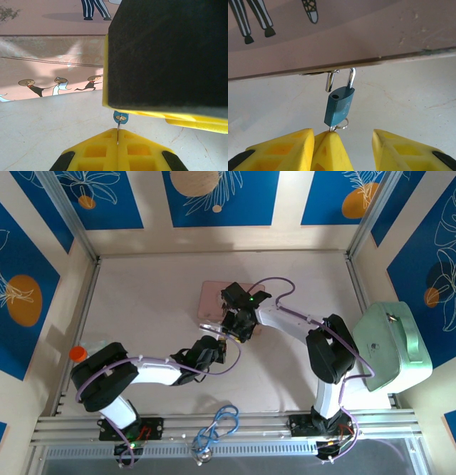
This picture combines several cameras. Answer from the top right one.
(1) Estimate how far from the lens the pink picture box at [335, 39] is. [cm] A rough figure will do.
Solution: 5 centimeters.
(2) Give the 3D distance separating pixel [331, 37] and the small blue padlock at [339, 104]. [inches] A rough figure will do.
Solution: 2 inches.
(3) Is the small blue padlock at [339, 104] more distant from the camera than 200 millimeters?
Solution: No.
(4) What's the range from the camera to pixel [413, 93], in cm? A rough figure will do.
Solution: 13 centimeters.
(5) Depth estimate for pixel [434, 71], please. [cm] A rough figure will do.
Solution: 12 centimeters.
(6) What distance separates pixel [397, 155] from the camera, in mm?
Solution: 62 millimeters.
